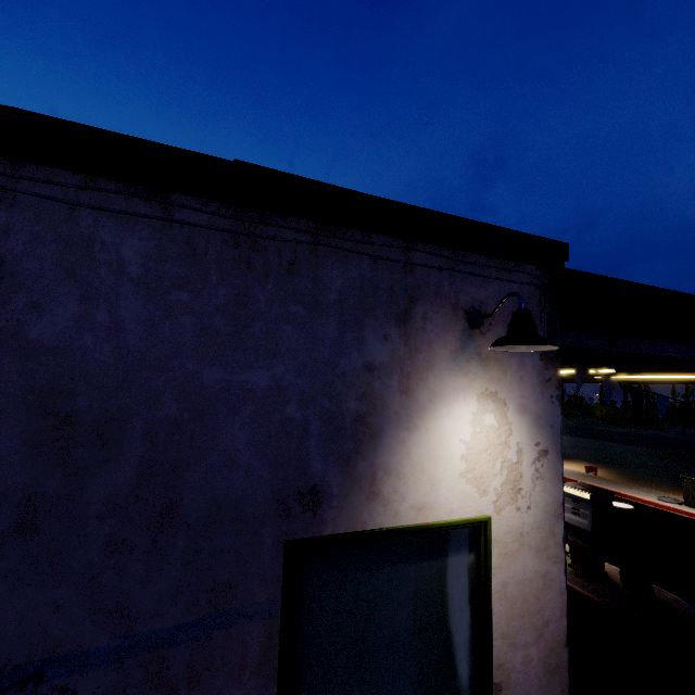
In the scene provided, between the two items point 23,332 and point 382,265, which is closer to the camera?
point 23,332

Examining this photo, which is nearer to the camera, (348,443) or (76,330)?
(76,330)

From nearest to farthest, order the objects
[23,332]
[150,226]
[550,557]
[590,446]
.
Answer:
[23,332] < [150,226] < [550,557] < [590,446]

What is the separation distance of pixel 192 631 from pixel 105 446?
1.23m

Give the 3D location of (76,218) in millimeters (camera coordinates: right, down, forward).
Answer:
(-1607, -763, 2061)

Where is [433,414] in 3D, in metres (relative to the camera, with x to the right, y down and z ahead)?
(0.70, 0.54, 2.83)

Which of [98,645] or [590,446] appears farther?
[590,446]

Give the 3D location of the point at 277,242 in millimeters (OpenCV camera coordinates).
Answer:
(-500, -749, 2482)

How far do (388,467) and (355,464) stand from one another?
27cm

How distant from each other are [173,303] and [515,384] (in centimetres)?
287

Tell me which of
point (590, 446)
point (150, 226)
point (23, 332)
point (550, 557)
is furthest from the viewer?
point (590, 446)

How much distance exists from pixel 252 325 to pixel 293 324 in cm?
29

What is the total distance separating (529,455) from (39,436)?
360 cm

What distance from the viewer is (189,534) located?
2.13 meters

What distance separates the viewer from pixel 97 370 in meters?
2.03

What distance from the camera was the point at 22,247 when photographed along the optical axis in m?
1.96

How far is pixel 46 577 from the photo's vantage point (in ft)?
6.15

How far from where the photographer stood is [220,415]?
2.25m

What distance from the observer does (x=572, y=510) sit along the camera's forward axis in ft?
22.1

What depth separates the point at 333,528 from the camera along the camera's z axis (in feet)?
8.05

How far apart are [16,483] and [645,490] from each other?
16.8 meters

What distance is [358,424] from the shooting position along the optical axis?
8.48ft

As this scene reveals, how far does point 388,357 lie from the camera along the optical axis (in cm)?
272
